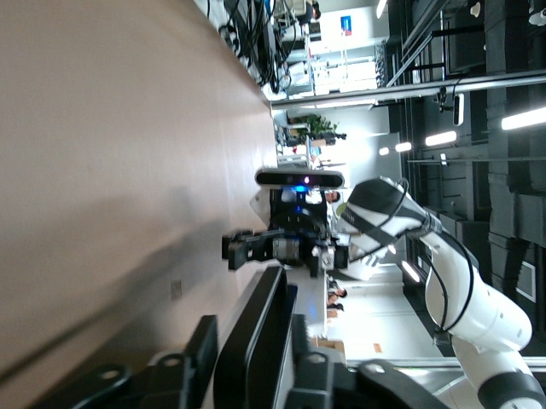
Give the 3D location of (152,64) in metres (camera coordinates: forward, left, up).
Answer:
(0.404, 0.152, 0.177)

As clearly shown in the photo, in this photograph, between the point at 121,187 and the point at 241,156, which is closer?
the point at 121,187

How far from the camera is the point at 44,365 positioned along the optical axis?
22.5 cm

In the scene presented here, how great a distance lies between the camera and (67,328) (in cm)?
24.6

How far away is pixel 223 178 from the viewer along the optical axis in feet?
2.172

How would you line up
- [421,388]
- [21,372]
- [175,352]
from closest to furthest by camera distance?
[421,388]
[175,352]
[21,372]

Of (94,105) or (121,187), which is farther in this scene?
(121,187)

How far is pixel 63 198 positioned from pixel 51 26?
0.133 metres

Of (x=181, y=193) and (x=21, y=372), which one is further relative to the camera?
(x=181, y=193)

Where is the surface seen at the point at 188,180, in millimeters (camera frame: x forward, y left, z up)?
(490, 130, 42)

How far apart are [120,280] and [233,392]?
227 mm

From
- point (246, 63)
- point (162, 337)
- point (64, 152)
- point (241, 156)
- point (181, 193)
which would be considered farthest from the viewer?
point (246, 63)

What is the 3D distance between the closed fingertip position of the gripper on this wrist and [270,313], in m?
0.029

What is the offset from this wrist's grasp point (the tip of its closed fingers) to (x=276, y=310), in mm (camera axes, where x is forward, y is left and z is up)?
(30, -11, 2)

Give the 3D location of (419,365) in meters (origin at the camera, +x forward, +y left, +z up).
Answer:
(1.447, -0.633, -0.693)

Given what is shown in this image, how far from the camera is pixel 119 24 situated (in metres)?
0.340

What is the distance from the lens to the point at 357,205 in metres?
0.507

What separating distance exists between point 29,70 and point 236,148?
1.867 ft

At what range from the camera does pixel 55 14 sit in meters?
0.257

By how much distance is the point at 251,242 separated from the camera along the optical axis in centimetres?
33.4

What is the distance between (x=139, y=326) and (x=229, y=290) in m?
0.316

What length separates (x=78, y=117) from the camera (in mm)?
272

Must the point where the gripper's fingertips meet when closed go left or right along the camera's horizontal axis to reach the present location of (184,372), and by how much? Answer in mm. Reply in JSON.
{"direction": "left", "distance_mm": 20}

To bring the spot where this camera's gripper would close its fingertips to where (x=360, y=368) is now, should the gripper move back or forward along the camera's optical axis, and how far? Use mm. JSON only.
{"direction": "back", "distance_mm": 56}

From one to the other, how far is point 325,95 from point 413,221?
3.051ft

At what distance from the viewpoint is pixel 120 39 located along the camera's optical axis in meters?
0.341

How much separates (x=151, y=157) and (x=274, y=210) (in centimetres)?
15.7
